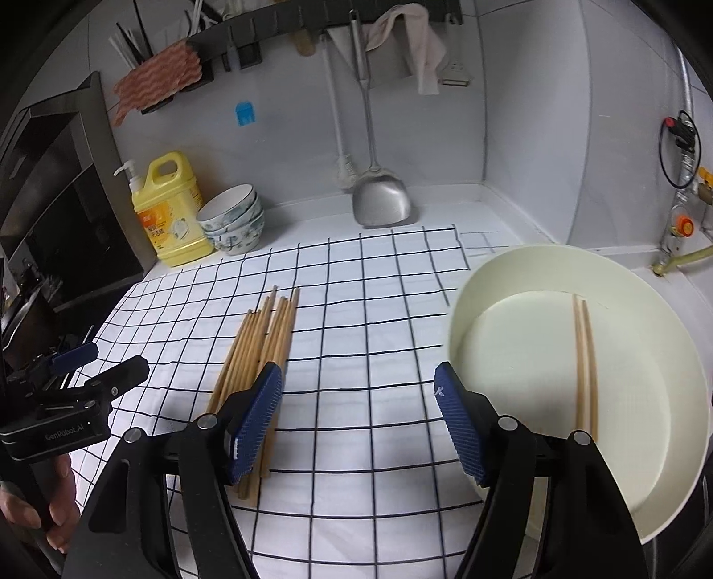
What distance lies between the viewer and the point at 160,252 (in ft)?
1.45

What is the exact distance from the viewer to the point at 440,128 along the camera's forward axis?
409 millimetres

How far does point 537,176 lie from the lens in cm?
30.7

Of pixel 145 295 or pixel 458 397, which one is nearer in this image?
pixel 458 397

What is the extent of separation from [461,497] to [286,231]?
1.602ft

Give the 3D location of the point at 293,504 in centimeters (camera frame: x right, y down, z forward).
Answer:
(-4.9, 15.5, 16.6)

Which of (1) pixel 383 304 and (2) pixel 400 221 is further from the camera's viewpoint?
(2) pixel 400 221

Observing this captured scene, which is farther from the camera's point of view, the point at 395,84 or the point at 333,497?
the point at 395,84

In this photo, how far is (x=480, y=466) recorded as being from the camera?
62 millimetres

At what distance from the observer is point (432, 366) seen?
0.807ft

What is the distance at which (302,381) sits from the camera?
25.3 cm

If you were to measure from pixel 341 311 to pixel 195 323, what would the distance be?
210mm

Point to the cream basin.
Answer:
(646, 468)

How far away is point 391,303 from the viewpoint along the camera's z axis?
0.31 m

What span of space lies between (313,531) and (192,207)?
0.50 meters

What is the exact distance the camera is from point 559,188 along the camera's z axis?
0.27m

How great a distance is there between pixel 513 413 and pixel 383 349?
0.14m

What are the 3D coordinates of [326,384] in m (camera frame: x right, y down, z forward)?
(-0.029, 0.075, 0.248)
